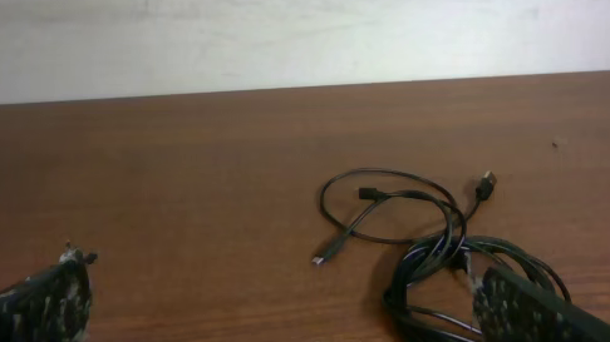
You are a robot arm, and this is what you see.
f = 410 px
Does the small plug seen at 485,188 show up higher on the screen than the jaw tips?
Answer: Yes
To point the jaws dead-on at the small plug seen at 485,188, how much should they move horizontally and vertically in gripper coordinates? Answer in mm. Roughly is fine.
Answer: Right: 185 mm / down: 141 mm
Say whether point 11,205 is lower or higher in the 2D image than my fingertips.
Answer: Higher
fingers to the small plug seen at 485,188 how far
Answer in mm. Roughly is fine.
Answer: Around 348 mm
